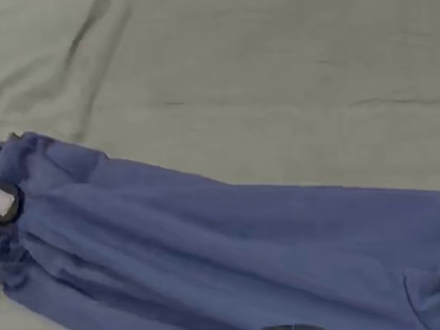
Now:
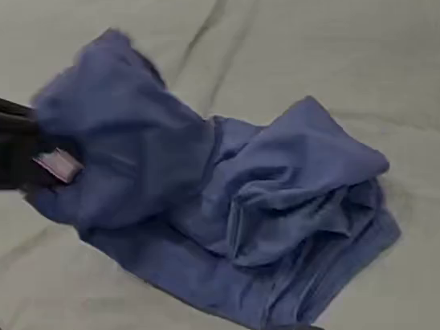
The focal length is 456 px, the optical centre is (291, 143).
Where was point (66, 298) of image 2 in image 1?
out of view
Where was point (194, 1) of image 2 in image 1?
out of view
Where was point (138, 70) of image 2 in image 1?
moved
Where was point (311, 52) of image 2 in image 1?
[189, 34]
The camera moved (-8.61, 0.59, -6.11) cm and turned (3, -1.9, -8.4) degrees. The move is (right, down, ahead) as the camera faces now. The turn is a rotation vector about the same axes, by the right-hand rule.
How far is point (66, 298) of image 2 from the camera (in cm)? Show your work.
Match in image 1: out of view, so can't triangulate
Estimated depth ≈ 39.5 cm
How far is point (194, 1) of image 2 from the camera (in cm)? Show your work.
Match in image 1: out of view, so can't triangulate
Estimated depth ≈ 58.7 cm
